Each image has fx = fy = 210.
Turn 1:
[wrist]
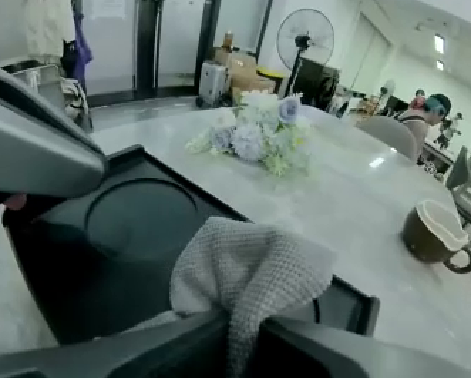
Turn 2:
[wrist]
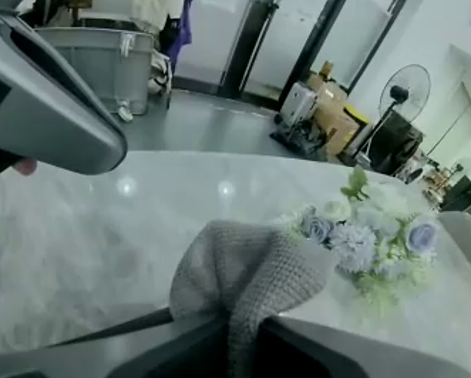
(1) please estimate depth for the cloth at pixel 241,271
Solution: about 109 millimeters
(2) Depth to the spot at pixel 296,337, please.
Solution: about 70 millimeters
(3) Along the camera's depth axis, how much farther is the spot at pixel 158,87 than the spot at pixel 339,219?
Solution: about 1476 millimeters
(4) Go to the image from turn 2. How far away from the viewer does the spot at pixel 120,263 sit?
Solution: about 173 millimeters
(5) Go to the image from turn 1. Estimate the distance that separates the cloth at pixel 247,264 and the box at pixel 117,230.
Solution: about 93 millimeters
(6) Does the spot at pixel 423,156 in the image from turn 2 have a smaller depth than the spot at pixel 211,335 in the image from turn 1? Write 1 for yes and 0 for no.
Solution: 0
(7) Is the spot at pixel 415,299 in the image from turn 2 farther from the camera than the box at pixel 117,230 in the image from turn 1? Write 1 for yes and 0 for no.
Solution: 1
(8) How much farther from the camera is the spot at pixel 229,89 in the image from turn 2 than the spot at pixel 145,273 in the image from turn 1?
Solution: 2366 millimeters
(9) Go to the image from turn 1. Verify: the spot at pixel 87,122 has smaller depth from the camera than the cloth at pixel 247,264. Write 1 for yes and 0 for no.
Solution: 0
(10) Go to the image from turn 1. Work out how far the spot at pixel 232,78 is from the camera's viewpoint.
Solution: about 2385 millimeters
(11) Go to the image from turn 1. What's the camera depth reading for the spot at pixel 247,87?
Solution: about 2399 millimeters
